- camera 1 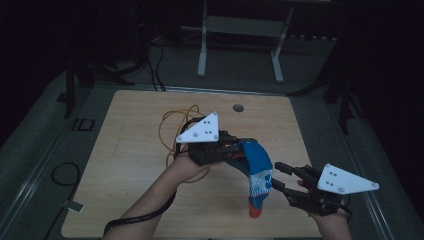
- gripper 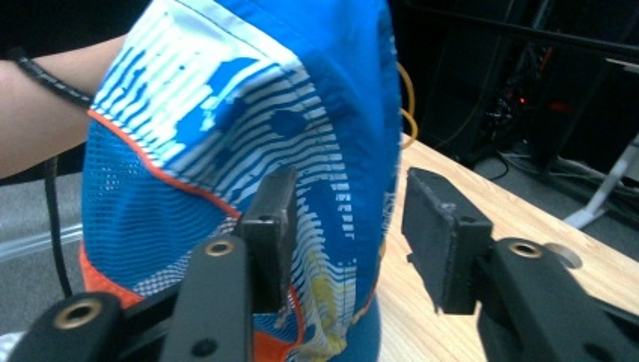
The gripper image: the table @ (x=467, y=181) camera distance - 613 mm.
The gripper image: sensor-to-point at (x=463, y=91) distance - 1515 mm.
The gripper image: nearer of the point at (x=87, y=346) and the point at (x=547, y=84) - The point at (x=87, y=346).
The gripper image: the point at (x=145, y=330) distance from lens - 61 mm.
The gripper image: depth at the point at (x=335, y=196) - 120 mm.
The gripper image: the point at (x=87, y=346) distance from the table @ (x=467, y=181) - 647 mm.
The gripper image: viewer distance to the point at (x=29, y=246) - 1213 mm.
